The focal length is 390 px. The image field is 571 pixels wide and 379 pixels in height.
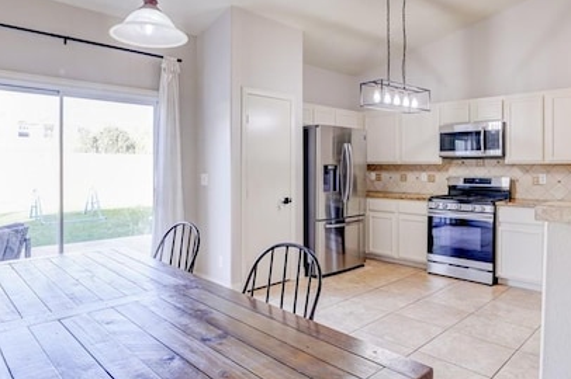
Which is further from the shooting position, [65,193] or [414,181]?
[414,181]

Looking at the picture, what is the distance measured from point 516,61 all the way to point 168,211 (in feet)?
14.7

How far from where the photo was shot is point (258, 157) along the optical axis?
14.0 ft

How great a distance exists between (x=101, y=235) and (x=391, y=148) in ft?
12.6

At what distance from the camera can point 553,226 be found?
6.45 feet

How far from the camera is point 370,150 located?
19.0 ft

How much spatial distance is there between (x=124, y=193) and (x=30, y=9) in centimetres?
189

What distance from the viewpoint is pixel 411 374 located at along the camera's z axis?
44.7 inches

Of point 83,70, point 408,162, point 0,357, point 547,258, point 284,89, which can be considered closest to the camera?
point 0,357

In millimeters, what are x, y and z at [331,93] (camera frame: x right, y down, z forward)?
(717, -1501, 5960)

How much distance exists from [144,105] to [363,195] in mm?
2944

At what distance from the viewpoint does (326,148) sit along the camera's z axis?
4783 mm

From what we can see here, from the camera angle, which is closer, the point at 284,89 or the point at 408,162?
the point at 284,89

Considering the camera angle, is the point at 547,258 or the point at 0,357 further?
the point at 547,258

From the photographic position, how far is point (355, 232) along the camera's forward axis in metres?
5.12

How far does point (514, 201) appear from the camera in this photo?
4.45 m

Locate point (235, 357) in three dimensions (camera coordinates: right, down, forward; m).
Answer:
(-0.15, 0.52, 1.25)

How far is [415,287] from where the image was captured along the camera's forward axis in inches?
170

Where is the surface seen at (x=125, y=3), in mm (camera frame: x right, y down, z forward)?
(-1527, -1797, 3727)

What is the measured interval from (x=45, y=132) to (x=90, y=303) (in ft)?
8.59

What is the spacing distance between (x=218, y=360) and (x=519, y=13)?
5.21m

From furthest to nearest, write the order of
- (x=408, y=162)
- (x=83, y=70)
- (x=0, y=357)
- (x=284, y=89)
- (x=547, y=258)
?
(x=408, y=162), (x=284, y=89), (x=83, y=70), (x=547, y=258), (x=0, y=357)

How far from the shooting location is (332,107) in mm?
5707
